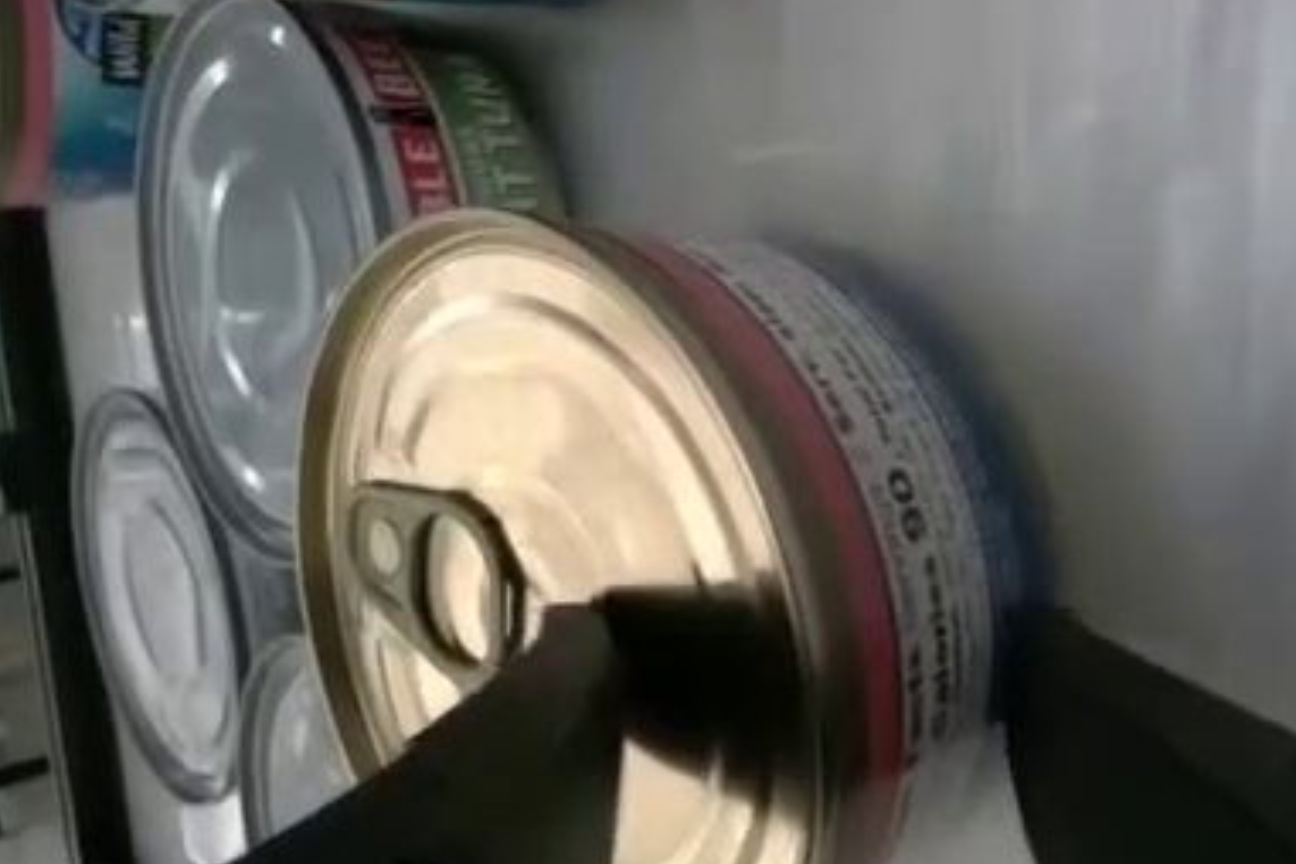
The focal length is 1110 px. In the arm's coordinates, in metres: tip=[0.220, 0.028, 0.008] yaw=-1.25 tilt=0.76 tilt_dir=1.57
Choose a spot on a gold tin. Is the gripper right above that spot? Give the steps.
Gold tin: pixel (637, 569)
Going straight down, the gripper lands at: (812, 664)
Offset right in the picture ≈ -0.003 m
Offset up in the picture ≈ 0.013 m
Picture right, in the arm's axes = (cos(yaw), sin(yaw)) = (cos(-1.25), sin(-1.25)) = (0.315, -0.949)
Picture up, in the arm's axes = (-sin(yaw), cos(yaw)) = (0.949, 0.315)
Move = offset right × picture right + offset up × picture up = -0.003 × (0.315, -0.949) + 0.013 × (0.949, 0.315) = (0.011, 0.007) m
Goal = tip + move = (0.220, 0.028) + (0.011, 0.007) = (0.231, 0.035) m
Length of the move = √(0.011² + 0.007²) = 0.013 m
Lined up (within 0.02 m)? 0.013 < 0.02, so yes
